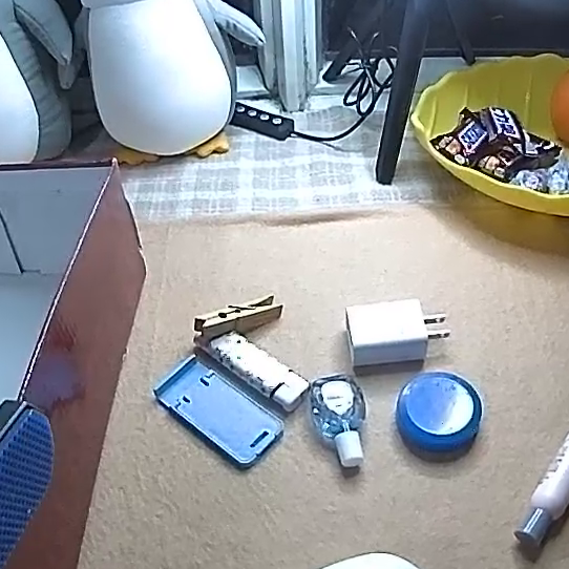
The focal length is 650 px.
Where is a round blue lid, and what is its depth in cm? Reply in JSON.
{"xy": [438, 408], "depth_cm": 35.9}
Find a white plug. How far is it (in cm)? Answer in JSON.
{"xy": [385, 333], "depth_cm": 39.1}
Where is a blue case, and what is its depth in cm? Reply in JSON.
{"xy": [199, 394], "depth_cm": 38.0}
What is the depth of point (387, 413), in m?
0.37
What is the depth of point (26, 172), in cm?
39.3
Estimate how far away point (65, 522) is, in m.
0.28
